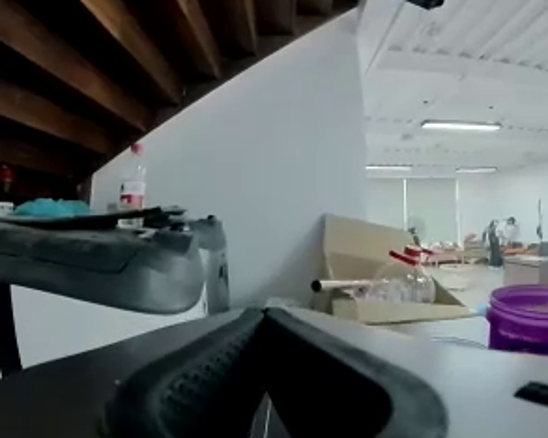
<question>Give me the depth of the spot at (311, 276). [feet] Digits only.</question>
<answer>5.4</answer>
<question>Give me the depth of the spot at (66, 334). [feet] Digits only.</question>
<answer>1.1</answer>
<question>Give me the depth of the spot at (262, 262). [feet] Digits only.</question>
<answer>5.4</answer>
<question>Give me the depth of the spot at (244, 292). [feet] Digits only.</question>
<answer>5.4</answer>
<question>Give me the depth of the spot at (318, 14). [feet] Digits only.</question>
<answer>4.8</answer>
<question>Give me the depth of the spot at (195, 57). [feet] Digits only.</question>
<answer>4.2</answer>
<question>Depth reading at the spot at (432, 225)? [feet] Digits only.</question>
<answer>17.8</answer>
